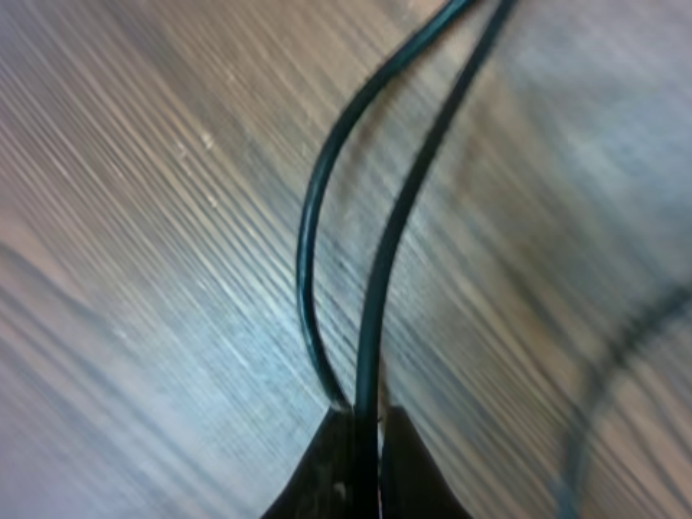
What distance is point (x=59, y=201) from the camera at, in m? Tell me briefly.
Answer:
The z-distance from the camera to point (x=59, y=201) is 0.184 meters.
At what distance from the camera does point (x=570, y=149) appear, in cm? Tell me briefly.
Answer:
Point (x=570, y=149) has a depth from the camera of 12.8 centimeters.
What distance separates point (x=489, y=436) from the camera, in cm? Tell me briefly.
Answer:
From where the picture was taken, point (x=489, y=436) is about 14.7 centimeters away.
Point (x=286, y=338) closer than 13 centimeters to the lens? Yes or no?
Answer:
no
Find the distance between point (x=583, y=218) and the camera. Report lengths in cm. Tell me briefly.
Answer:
The camera sees point (x=583, y=218) at a depth of 12.9 centimeters.
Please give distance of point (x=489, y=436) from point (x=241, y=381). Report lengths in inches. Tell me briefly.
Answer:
The estimated distance from point (x=241, y=381) to point (x=489, y=436) is 3.5 inches.
